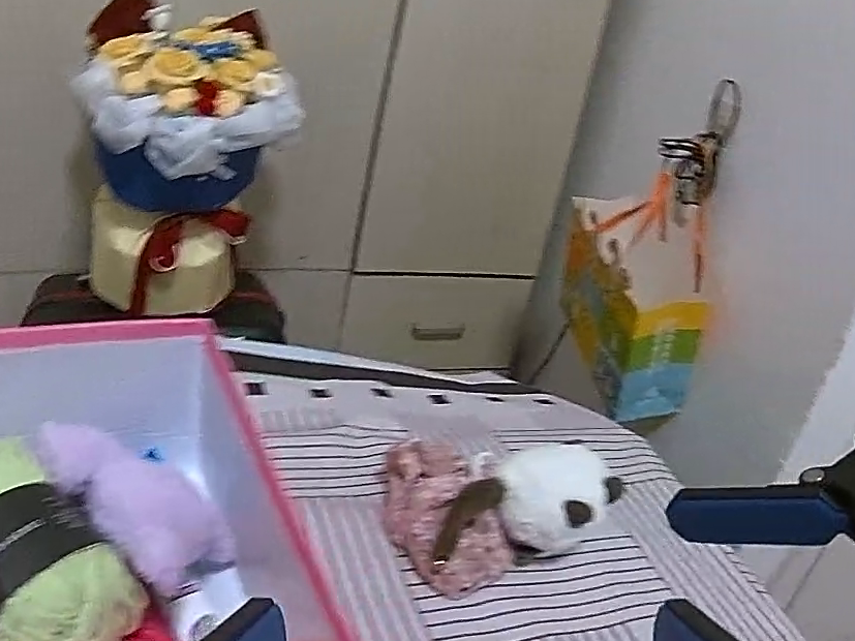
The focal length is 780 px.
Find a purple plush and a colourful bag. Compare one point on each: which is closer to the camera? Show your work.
Purple plush: at (145, 506), depth ≈ 32.7 cm
Colourful bag: at (634, 305), depth ≈ 88.3 cm
Comparison: 32.7 < 88.3
Closer to the camera: purple plush
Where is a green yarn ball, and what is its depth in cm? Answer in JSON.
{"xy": [70, 613], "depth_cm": 28.7}
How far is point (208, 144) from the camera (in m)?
0.74
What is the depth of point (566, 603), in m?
0.47
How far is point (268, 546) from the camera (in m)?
0.34
